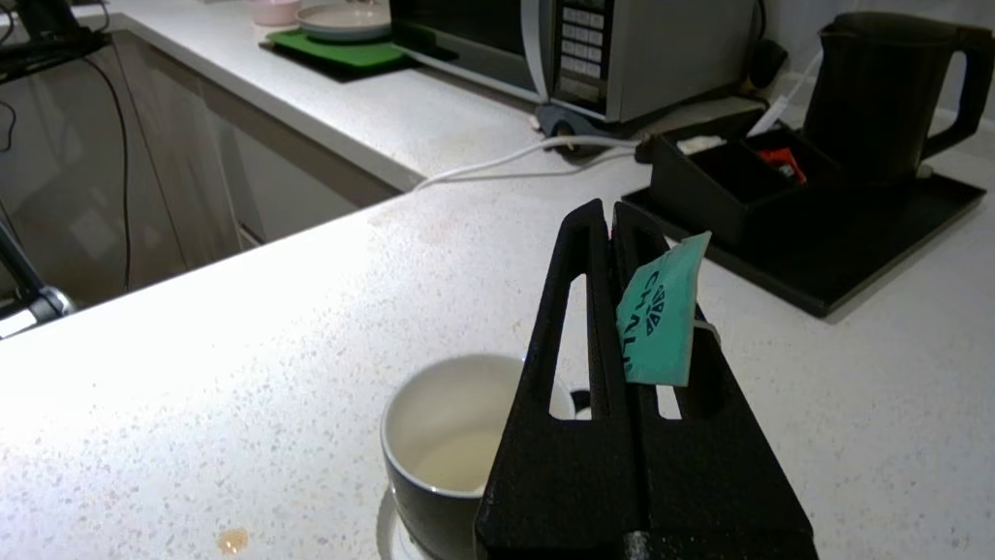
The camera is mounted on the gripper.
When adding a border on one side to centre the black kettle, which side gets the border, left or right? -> right
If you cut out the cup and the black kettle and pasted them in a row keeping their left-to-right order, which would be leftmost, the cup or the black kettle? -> the cup
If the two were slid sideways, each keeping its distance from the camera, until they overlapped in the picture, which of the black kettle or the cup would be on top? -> the cup
